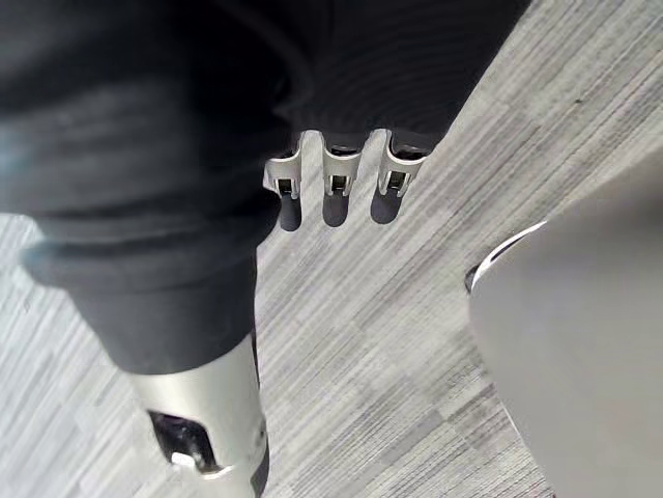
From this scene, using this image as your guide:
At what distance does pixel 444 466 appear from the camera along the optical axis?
53.5 centimetres

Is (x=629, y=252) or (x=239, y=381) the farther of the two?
(x=629, y=252)

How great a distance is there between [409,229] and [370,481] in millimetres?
475

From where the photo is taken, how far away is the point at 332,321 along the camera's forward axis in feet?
2.080

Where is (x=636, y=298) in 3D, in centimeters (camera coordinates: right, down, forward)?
(15.2, 1.7, 15.0)

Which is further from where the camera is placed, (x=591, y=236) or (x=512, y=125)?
(x=512, y=125)

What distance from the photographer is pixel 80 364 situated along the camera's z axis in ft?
3.400

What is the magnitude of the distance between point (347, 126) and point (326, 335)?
57.9 centimetres

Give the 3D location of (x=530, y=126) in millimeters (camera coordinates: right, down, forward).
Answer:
(329, -217, 495)

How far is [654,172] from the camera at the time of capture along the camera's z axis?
0.497 feet

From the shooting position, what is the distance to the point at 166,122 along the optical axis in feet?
0.134

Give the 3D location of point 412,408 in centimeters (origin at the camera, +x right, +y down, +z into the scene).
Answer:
(16.0, 25.9, 56.0)

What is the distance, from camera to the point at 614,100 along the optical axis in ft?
1.477

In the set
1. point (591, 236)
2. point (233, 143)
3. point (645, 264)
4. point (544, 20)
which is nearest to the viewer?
point (233, 143)

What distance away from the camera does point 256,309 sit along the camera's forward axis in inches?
28.41

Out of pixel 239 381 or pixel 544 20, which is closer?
pixel 239 381

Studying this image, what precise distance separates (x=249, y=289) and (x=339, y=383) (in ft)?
1.984

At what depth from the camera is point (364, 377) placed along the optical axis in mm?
600

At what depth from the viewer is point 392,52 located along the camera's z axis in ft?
0.216

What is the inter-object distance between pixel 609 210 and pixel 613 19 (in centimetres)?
52.8

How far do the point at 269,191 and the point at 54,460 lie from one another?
1.541 meters

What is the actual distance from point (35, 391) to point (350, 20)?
1644mm

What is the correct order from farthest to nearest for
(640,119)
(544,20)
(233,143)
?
(544,20) → (640,119) → (233,143)
